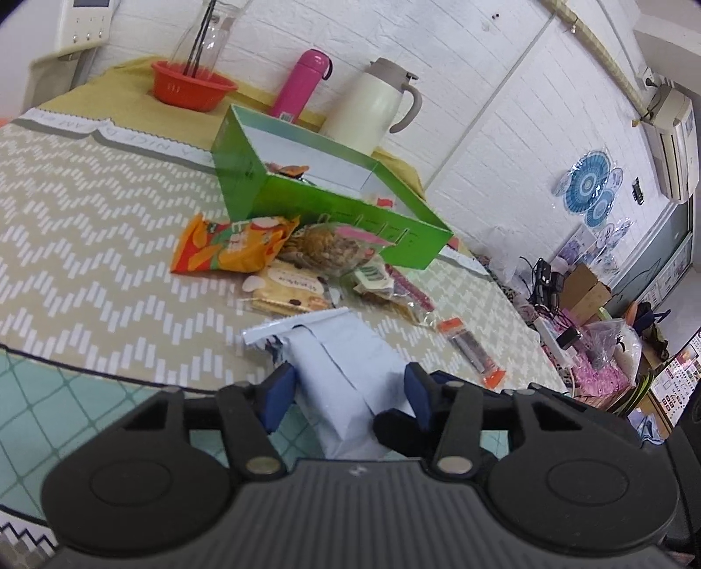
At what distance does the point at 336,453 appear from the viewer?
5.15 inches

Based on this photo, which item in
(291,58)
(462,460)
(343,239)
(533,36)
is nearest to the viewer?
(462,460)

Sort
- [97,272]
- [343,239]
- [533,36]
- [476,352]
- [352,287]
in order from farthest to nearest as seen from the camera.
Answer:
1. [533,36]
2. [476,352]
3. [352,287]
4. [343,239]
5. [97,272]

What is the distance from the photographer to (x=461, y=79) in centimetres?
70.7

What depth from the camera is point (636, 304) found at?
215.0 cm

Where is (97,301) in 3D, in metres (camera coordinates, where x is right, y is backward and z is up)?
(-0.158, -0.148, -0.007)

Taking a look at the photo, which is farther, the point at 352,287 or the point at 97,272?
the point at 352,287

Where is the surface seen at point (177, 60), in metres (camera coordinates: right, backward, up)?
(-0.331, -0.407, 0.417)

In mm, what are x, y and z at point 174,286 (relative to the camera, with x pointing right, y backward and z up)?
(-127, -195, 3)

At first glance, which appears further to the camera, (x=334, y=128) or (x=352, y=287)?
(x=334, y=128)

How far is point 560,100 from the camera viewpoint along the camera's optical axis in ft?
2.615

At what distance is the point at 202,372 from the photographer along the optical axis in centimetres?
16.6

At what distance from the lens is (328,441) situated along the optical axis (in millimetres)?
133

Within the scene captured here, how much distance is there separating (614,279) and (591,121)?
1391 millimetres

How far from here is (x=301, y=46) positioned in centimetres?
56.1

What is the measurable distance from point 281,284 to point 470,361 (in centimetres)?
22.4

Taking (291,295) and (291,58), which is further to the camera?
(291,58)

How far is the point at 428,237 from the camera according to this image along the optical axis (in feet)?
1.318

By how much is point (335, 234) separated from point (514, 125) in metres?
0.897

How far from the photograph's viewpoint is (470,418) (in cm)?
7.7

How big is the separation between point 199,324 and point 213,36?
0.551 m

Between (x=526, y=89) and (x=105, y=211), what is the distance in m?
1.049

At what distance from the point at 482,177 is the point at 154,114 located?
3.004ft
